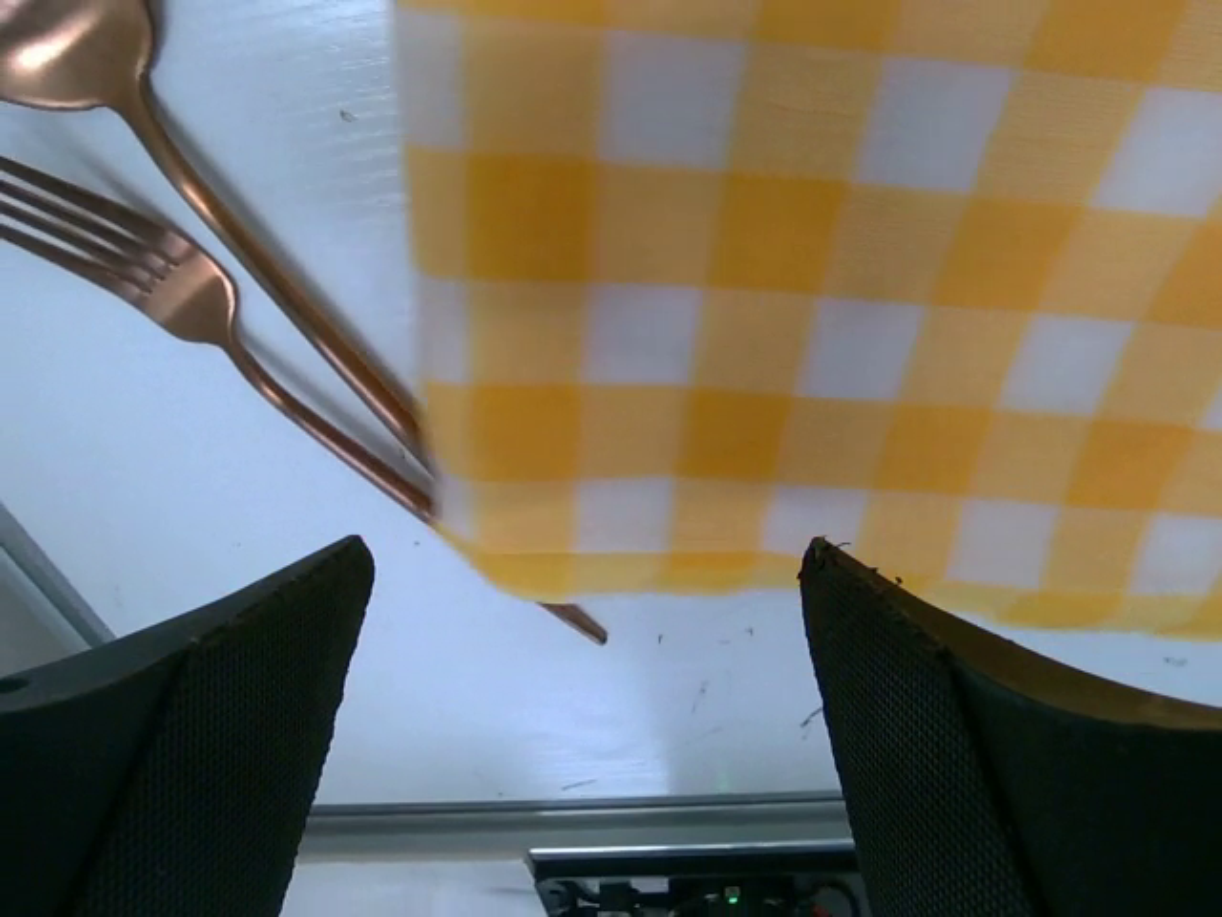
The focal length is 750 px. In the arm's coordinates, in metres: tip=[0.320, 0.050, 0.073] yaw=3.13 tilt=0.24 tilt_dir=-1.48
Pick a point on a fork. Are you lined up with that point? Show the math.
Fork: pixel (86, 234)
Spot straight below the gripper: (594, 404)
Error right in the picture ≈ -0.119 m
Error up in the picture ≈ 0.042 m
Picture right, in the arm's axes = (cos(yaw), sin(yaw)) = (cos(3.13), sin(3.13)) = (-1.000, 0.012)
Picture up, in the arm's axes = (-sin(yaw), cos(yaw)) = (-0.012, -1.000)
Move = error right * picture right + error up * picture up = -0.119 * (-1.000, 0.012) + 0.042 * (-0.012, -1.000) = (0.118, -0.043) m
New position = tip + move = (0.320, 0.050) + (0.118, -0.043) = (0.438, 0.007) m
Distance to move = sqrt(0.118^2 + (-0.043)^2) = 0.126 m
Lined up (within 0.02 m)? 0.126 >= 0.02, so no
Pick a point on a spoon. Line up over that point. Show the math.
Spoon: pixel (73, 56)
Spot straight below the gripper: (594, 404)
Error right in the picture ≈ -0.104 m
Error up in the picture ≈ 0.079 m
Picture right, in the arm's axes = (cos(yaw), sin(yaw)) = (cos(3.13), sin(3.13)) = (-1.000, 0.012)
Picture up, in the arm's axes = (-sin(yaw), cos(yaw)) = (-0.012, -1.000)
Move = error right * picture right + error up * picture up = -0.104 * (-1.000, 0.012) + 0.079 * (-0.012, -1.000) = (0.103, -0.080) m
New position = tip + move = (0.320, 0.050) + (0.103, -0.080) = (0.423, -0.030) m
Distance to move = sqrt(0.103^2 + (-0.080)^2) = 0.130 m
Lined up before the move (within 0.02 m)? 0.130 >= 0.02, so no
